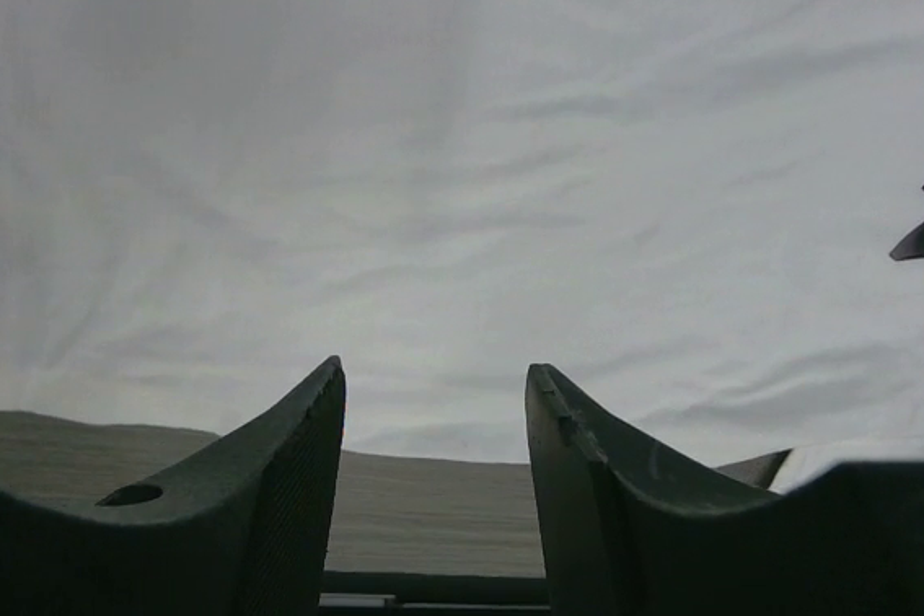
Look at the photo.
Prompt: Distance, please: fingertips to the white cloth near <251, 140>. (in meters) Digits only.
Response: 0.117

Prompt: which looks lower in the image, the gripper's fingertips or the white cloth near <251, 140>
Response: the gripper's fingertips

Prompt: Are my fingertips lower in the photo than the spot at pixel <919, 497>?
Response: no

